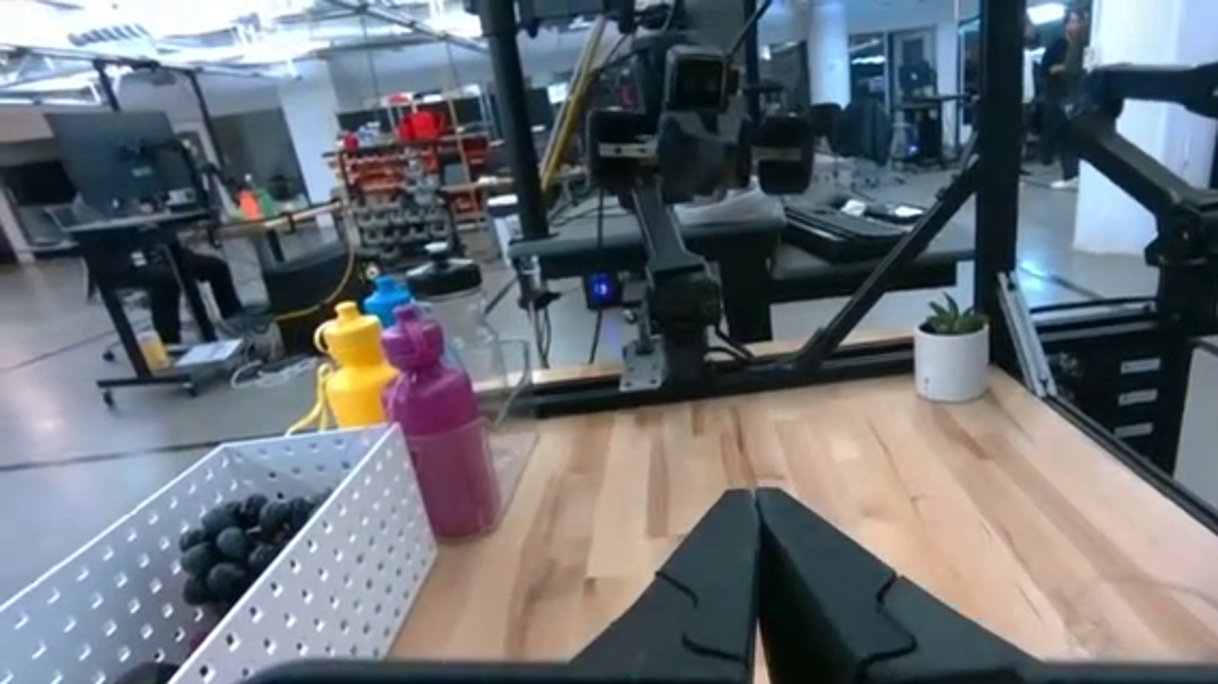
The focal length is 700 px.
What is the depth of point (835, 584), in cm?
7.3
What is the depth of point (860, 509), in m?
0.567
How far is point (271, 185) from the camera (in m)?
4.495
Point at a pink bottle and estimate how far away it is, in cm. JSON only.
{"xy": [432, 397], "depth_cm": 54.4}
